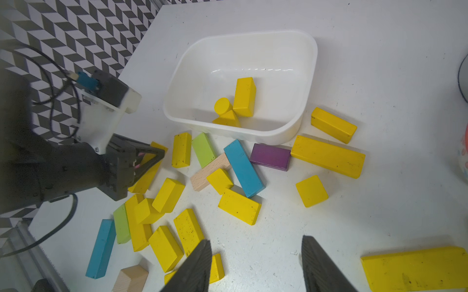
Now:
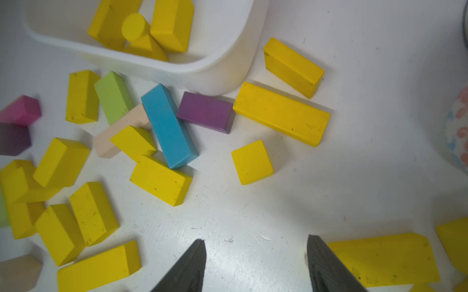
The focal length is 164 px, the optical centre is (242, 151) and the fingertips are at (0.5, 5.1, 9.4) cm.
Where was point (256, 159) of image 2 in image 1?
[314, 188]
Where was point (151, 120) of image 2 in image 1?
[231, 163]
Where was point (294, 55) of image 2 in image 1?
[333, 117]
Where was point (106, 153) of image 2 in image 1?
[199, 187]
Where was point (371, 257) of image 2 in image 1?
[417, 264]
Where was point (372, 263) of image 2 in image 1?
[418, 269]
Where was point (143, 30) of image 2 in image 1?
[228, 107]
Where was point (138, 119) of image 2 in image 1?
[222, 163]
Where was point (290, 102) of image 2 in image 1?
[333, 148]
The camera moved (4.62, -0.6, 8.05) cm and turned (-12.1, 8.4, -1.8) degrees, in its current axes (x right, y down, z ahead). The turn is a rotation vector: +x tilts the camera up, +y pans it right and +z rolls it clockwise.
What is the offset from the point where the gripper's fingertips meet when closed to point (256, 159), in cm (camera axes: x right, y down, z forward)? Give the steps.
In image 1: (314, 188)
Lens distortion: small
Without the rotation = (314, 188) rotated by (12.1, -8.4, 1.8) degrees = (285, 153)
Shift in x = 285 − 256 = 29 px
Pixels from centre = 285 − 242 = 43 px
Depth = (focal length × move right − pixels from centre × move ahead) ÷ shift = (164 × 4.62 − 43 × 8.05) ÷ 29 = (757.68 − 346.15) ÷ 29 = 411.53 ÷ 29 = 14.2 cm
Right of the camera = (x − centre x) × depth ÷ focal length = (256 − 242) × 14.2 ÷ 164 = 1.2 cm
Down from the camera = (y − centre y) × depth ÷ focal length = (159 − 151) × 14.2 ÷ 164 = 0.7 cm
Offset = (right, down, depth) − fingertips = (1.2, 0.7, 14.2) − (0.5, 5.1, 9.4) = (0.7, -4.4, 4.8) cm
If I closed now, would that point be between the fingertips? no
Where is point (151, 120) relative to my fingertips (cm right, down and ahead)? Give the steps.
In image 1: (231, 163)
Lens distortion: small
Without the rotation = (231, 163) rotated by (12.1, -8.4, 1.8) degrees = (206, 127)
Shift in x = 206 − 151 = 55 px
Pixels from centre = 206 − 242 = -36 px
Depth = (focal length × move right − pixels from centre × move ahead) ÷ shift = (164 × 4.62 − (-36) × 8.05) ÷ 55 = (757.68 − (-289.8)) ÷ 55 = 1047.48 ÷ 55 = 19.0 cm
Right of the camera ≈ -10.7 cm
Down from the camera ≈ -3.4 cm
Offset = (right, down, depth) − fingertips = (-10.7, -3.4, 19.0) − (0.5, 5.1, 9.4) = (-11.2, -8.5, 9.6) cm
If I closed now, would that point be between the fingertips? no
